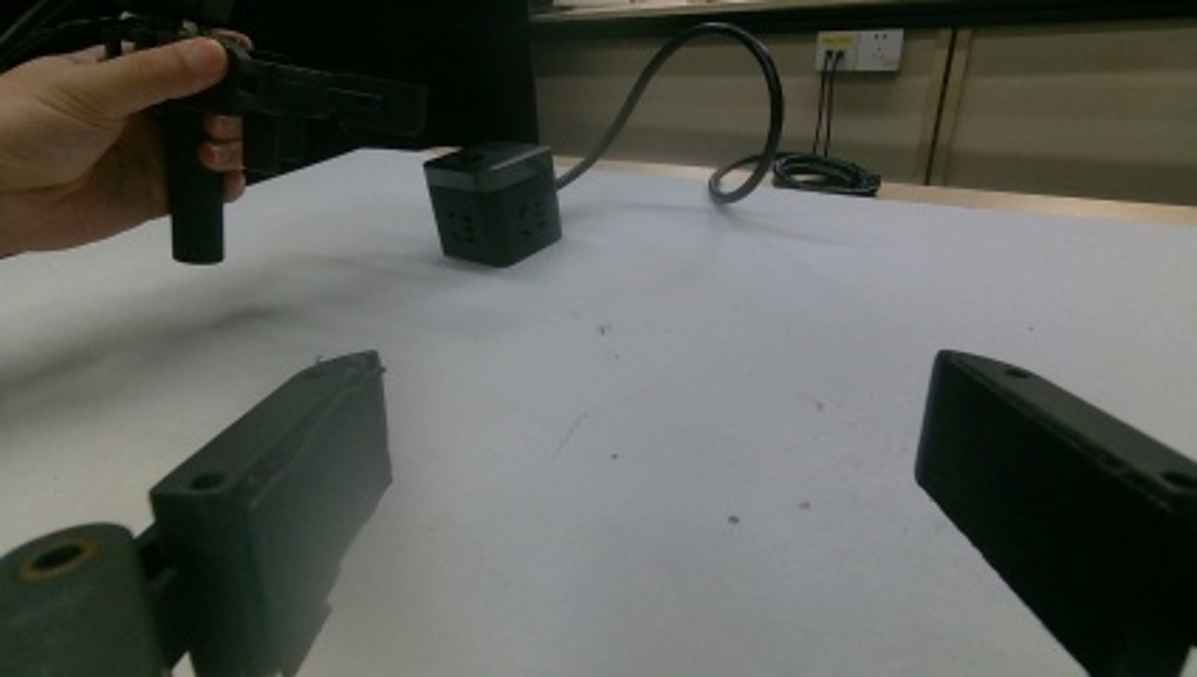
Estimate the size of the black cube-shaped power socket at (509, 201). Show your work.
Actual span ≈ 7.2 cm
Edges: (435, 218), (554, 192)
Span in pixels = √((554 - 435)² + (218 - 192)²) = 122 px
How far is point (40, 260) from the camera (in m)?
0.431
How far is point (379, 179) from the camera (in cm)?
55.8
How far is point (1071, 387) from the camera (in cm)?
21.8
